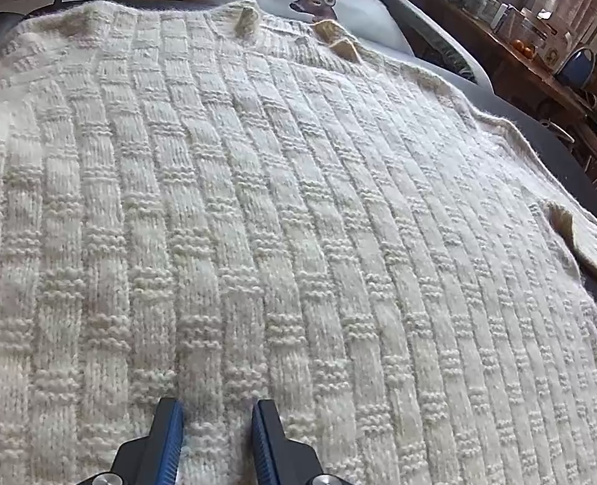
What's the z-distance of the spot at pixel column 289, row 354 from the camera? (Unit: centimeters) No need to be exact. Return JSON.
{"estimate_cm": 14}
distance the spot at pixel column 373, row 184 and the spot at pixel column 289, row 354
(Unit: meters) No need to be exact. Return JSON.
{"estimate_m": 0.12}
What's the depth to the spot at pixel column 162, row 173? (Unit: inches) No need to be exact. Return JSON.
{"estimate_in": 6}
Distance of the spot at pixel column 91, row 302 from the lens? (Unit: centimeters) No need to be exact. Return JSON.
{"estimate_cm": 12}
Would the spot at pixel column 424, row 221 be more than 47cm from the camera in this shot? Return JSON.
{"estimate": false}
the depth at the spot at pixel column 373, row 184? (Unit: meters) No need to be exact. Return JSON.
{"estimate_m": 0.22}
